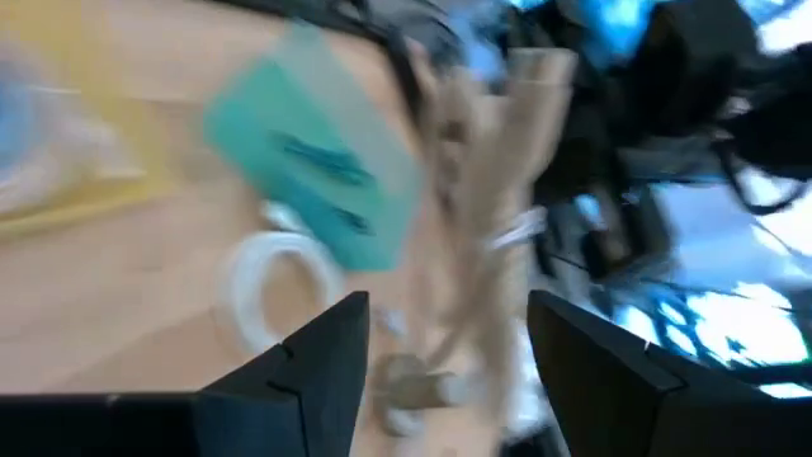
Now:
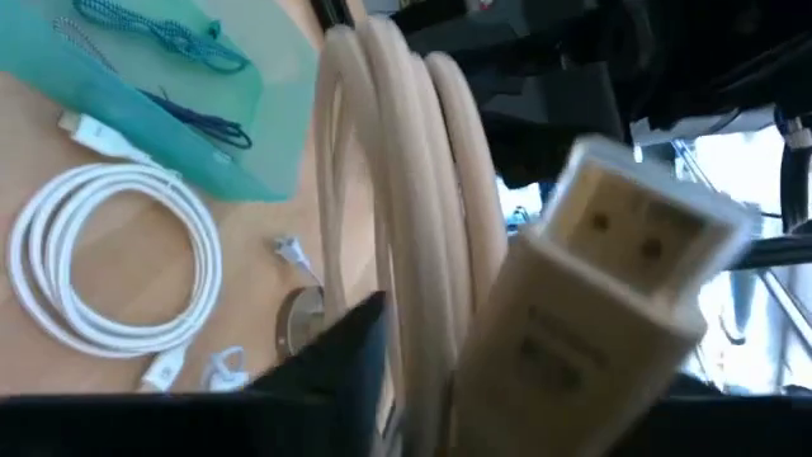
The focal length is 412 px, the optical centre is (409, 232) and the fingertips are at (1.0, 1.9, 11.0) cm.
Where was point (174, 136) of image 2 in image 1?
[324, 220]
